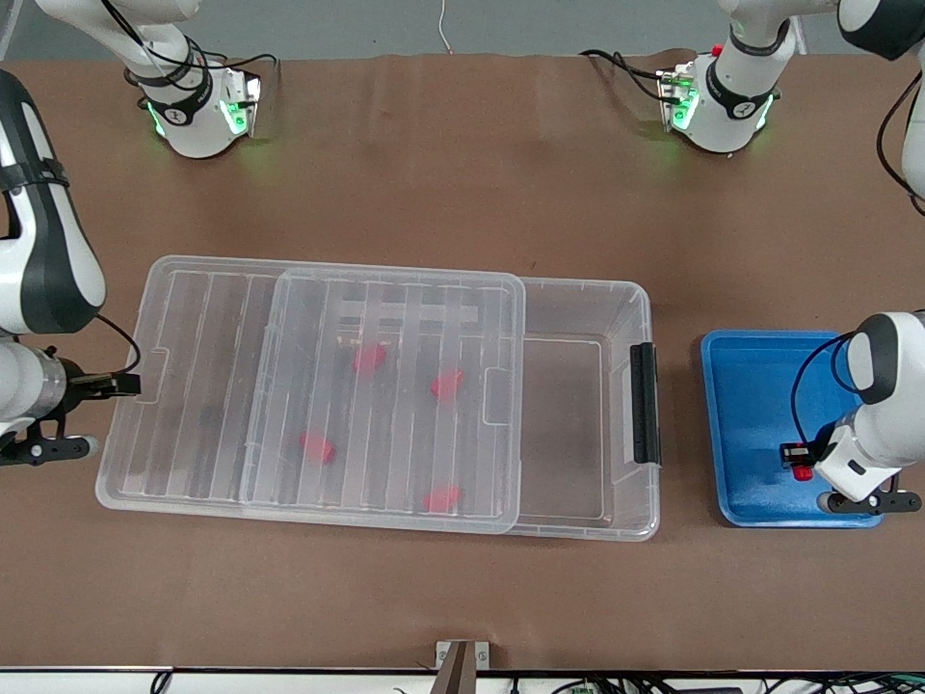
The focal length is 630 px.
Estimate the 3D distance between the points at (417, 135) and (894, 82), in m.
1.01
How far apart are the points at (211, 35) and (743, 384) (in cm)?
238.6
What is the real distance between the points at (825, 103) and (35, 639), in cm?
175.6
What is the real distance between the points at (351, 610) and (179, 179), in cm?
90.2
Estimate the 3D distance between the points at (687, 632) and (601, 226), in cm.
72.2
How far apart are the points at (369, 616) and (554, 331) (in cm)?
57.2
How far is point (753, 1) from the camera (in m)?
0.95
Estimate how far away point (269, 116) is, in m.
1.34
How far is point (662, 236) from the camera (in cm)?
122.0
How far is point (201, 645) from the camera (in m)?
0.98
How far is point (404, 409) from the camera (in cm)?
91.3
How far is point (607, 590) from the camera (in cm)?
99.6
